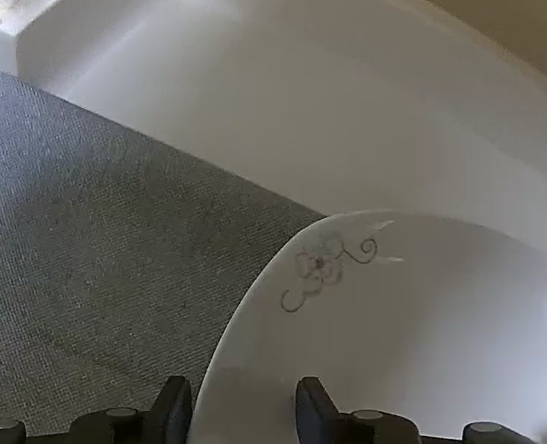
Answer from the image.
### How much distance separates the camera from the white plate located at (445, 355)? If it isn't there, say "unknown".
In this image, the depth of the white plate located at (445, 355) is roughly 187 mm.

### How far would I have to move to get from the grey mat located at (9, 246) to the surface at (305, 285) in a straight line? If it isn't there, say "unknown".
The distance from the grey mat located at (9, 246) to the surface at (305, 285) is 107 mm.

